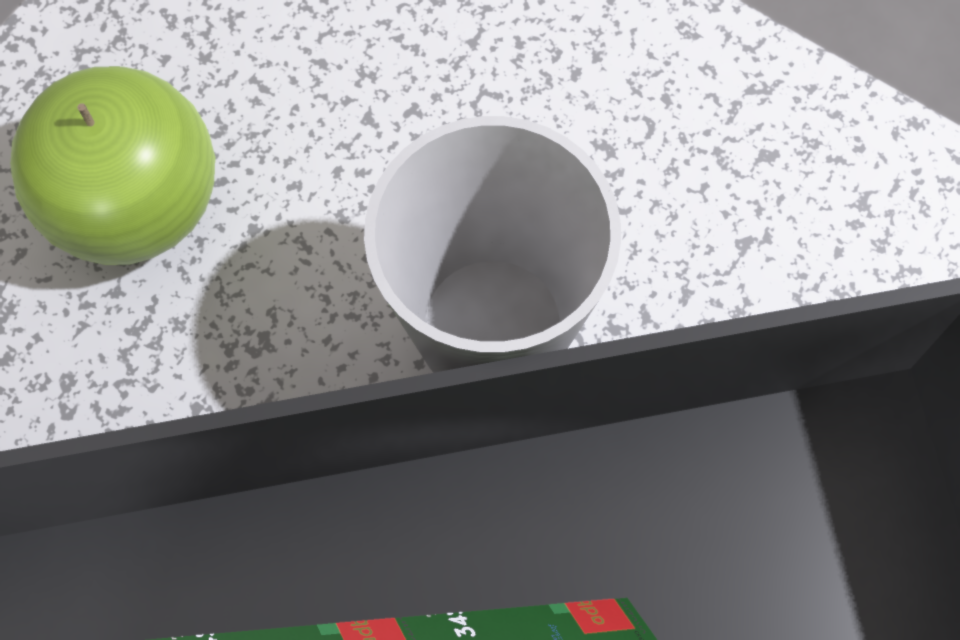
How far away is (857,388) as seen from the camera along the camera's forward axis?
1.520 feet

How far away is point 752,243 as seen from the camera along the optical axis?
0.484 metres

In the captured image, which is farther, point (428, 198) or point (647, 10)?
point (647, 10)

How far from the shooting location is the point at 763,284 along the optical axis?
1.572ft

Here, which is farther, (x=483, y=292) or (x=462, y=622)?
(x=483, y=292)

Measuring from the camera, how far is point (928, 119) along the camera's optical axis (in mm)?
500

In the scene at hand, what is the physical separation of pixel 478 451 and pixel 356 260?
0.079 m

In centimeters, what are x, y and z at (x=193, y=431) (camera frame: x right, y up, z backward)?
(-7.8, -3.0, -38.6)

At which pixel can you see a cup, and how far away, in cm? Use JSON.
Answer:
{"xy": [491, 240], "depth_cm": 46.7}

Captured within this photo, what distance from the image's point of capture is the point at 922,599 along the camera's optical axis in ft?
1.444

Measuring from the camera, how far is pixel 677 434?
459 mm

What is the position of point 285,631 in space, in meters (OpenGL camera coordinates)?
(-0.048, -0.077, -0.352)

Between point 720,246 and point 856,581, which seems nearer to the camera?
point 856,581

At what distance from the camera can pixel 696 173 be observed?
493 mm

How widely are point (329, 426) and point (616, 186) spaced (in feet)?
0.483

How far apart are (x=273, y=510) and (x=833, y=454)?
0.180 metres

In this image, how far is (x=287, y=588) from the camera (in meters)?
0.443

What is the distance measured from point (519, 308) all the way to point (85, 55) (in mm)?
184
